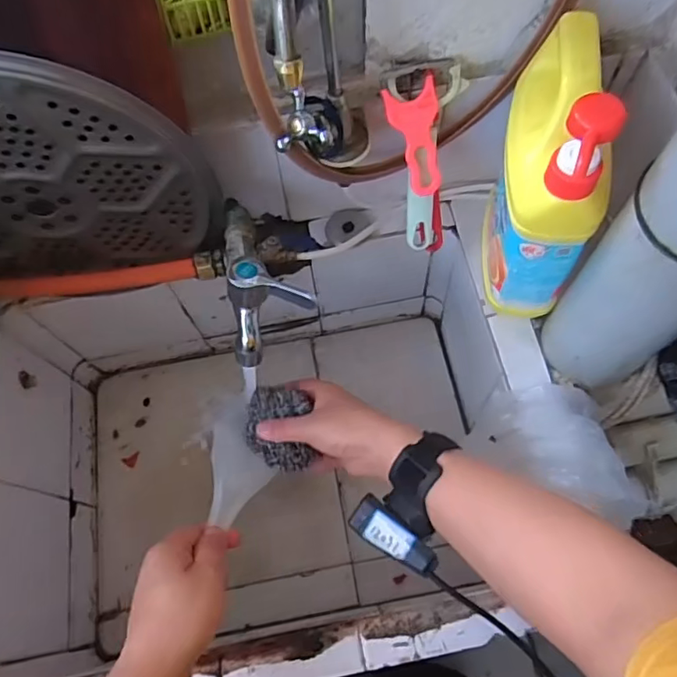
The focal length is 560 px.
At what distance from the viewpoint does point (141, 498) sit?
0.707 m

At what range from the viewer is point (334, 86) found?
401 millimetres

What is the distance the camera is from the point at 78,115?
1.215ft

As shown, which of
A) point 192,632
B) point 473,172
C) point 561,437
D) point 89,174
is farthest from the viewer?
point 473,172

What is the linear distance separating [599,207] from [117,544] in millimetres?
639

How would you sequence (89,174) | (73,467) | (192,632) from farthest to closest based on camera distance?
1. (73,467)
2. (89,174)
3. (192,632)

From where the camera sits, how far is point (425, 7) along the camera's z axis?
40.9cm

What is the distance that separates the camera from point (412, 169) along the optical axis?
0.473 metres

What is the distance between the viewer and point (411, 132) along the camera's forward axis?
454 millimetres

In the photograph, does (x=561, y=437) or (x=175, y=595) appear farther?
(x=561, y=437)

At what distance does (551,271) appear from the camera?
43.5 cm

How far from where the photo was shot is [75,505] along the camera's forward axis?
647 mm

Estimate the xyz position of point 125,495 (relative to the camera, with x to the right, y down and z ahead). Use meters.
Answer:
(-0.269, 0.198, 0.704)

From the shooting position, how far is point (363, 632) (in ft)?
1.438

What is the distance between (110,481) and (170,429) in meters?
0.096

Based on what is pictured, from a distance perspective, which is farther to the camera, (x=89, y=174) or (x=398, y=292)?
(x=398, y=292)

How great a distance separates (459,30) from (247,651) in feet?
1.677

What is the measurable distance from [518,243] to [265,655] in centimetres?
37.2

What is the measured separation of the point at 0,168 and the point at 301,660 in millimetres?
431

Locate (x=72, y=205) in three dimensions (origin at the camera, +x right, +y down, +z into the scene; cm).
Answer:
(-21.5, -10.7, 45.0)

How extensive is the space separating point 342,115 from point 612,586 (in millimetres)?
354

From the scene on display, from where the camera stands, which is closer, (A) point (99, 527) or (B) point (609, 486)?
(B) point (609, 486)

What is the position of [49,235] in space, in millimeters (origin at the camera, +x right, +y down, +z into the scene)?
(-251, -90, 483)
